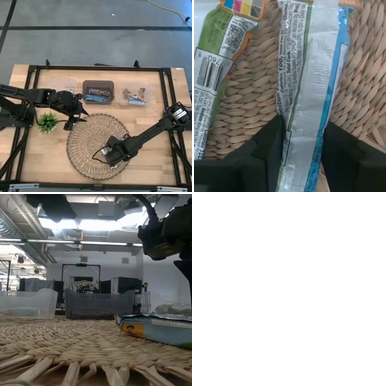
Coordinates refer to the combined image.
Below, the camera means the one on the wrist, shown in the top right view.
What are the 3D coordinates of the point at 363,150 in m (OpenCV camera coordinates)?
(0.027, 0.020, 0.064)

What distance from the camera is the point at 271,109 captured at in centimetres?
10.5

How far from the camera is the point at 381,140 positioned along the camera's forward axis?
0.110m

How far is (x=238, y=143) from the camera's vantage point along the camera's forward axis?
4.27 inches

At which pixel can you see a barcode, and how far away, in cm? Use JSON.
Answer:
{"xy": [198, 80], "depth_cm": 8.3}

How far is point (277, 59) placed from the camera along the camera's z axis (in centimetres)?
10.1

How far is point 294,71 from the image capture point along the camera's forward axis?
8.9 centimetres

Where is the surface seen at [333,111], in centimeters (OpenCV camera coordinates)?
(2.7, 1.0, 10.7)

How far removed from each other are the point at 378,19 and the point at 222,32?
8.4 centimetres

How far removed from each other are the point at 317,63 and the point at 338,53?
11 mm

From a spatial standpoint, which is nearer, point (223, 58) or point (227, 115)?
point (223, 58)

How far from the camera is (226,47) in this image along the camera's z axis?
0.272 ft

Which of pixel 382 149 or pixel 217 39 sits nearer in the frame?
pixel 217 39

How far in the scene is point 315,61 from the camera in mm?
83

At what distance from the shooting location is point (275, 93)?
104 millimetres

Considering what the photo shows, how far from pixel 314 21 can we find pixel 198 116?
7.5cm

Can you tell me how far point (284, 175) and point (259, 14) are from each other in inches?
3.39
